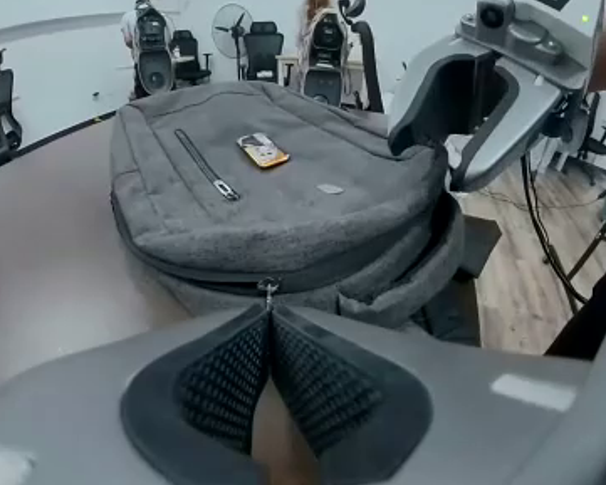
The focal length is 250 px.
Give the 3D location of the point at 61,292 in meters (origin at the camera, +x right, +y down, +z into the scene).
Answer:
(-0.205, 0.056, 0.165)

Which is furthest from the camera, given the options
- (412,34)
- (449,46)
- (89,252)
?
(412,34)

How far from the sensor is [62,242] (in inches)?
7.96

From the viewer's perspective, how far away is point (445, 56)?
0.14 m

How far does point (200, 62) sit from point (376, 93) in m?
3.80

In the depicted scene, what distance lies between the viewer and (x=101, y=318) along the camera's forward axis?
160 millimetres

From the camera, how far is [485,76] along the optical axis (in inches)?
5.82

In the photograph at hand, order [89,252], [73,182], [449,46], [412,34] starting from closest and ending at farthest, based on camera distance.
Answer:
[449,46], [89,252], [73,182], [412,34]

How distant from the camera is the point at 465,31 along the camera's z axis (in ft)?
0.45

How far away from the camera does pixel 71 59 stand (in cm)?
172.0

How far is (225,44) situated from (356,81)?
2127 millimetres

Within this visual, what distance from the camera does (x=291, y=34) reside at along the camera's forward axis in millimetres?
2630

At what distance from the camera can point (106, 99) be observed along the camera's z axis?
2457mm

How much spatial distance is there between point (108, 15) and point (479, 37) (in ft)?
13.30

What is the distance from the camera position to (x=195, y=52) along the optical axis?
3.03m

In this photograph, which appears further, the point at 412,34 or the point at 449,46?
the point at 412,34

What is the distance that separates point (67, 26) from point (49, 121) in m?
1.21

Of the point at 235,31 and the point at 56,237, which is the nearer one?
the point at 56,237

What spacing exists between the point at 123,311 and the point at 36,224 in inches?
7.93

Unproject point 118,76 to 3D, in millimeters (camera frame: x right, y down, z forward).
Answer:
(-2555, -2232, 2428)

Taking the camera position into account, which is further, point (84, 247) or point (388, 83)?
point (388, 83)

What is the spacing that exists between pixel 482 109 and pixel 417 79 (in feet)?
0.24

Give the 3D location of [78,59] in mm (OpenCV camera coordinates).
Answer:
(-2711, -2109, 1792)
